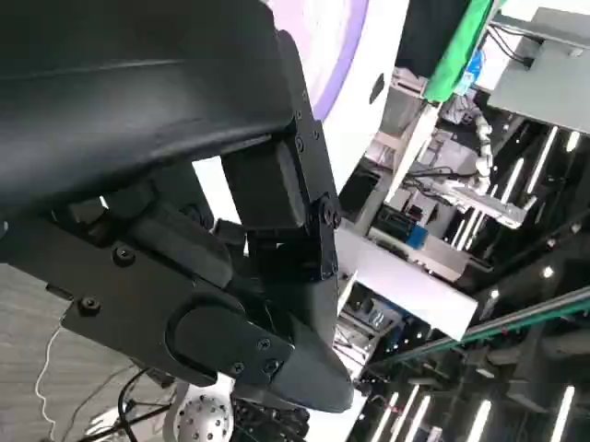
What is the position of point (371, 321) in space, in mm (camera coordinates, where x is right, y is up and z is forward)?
(1022, -1419, 5152)

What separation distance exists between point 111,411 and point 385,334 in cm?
414.4

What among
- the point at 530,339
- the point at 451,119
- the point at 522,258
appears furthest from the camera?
the point at 522,258

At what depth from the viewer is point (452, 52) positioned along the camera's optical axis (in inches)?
33.52

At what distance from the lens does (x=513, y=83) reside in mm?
1249

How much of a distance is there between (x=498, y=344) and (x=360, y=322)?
1738mm

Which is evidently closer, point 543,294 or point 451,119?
point 451,119

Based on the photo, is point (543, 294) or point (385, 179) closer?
point (385, 179)

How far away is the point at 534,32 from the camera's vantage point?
4.150 feet

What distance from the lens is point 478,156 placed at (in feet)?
6.996

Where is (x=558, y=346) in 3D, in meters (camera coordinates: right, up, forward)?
(2.422, -1.173, 3.365)

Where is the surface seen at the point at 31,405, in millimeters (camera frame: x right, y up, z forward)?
(-977, -672, 1309)

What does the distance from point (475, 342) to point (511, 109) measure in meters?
4.275

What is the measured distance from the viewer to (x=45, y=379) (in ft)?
4.266

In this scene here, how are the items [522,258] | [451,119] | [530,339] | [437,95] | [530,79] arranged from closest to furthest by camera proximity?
[437,95]
[530,79]
[451,119]
[530,339]
[522,258]

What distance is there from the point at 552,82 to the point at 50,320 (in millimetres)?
1871

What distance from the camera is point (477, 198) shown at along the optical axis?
7.502ft

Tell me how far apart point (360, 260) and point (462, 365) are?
2.766m

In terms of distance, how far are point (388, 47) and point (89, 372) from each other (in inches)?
65.55

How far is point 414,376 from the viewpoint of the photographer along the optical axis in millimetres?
5078

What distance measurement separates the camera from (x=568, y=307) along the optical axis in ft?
10.803

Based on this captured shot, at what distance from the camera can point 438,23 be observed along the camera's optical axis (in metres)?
0.827

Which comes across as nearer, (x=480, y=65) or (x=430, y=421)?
(x=480, y=65)
